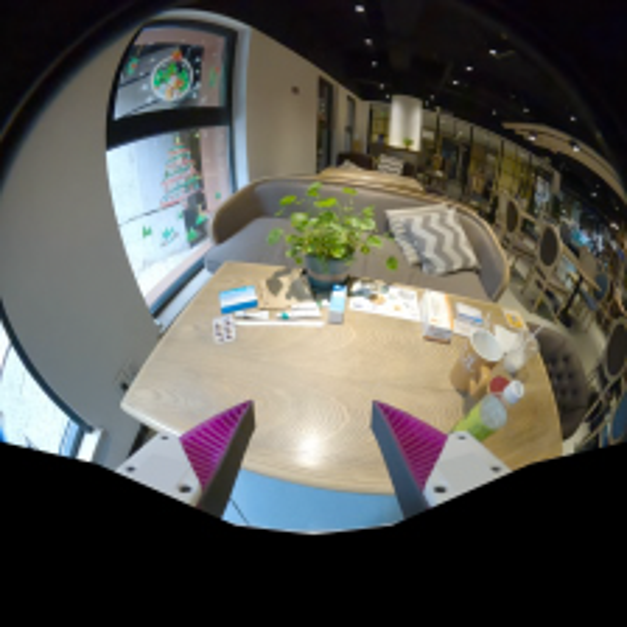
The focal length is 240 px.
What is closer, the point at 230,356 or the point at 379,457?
the point at 379,457

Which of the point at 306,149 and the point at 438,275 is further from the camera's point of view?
the point at 306,149

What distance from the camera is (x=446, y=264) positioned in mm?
1244

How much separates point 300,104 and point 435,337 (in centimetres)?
299.6

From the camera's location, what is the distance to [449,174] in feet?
14.889

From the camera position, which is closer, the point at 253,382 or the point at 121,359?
the point at 253,382

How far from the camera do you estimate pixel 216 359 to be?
1.753 feet

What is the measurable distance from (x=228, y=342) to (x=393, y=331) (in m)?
0.423

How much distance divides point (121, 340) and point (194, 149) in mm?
1196

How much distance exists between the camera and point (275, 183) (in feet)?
5.115

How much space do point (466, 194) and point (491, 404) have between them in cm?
628.5

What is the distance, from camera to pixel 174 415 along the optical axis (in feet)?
1.357

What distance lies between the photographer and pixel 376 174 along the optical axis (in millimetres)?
2548

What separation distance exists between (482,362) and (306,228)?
0.535 m

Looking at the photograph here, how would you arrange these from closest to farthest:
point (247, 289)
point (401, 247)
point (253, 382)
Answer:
point (253, 382) → point (247, 289) → point (401, 247)

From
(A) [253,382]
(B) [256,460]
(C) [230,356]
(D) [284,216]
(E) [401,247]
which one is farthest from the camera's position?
(D) [284,216]

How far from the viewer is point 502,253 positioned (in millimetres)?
1079

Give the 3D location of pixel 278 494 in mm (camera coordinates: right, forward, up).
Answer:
(-163, 853, -810)

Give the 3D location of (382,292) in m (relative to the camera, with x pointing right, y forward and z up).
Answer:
(0.210, 0.747, 0.062)

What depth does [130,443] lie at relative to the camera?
79.6cm

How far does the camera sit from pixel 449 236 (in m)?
1.245

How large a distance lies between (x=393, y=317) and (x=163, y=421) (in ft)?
2.073

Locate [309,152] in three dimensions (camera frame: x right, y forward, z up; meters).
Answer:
(-0.078, 2.799, 2.159)
